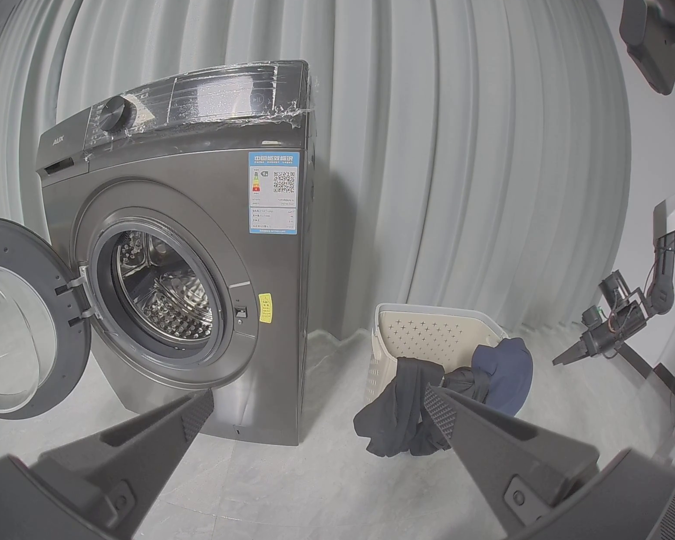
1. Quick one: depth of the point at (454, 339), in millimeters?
696
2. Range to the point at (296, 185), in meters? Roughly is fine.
0.28
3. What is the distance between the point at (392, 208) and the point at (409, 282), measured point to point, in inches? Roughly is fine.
12
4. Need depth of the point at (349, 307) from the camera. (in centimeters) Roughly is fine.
94
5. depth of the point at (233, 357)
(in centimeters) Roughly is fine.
39
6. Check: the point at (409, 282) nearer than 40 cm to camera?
Nope
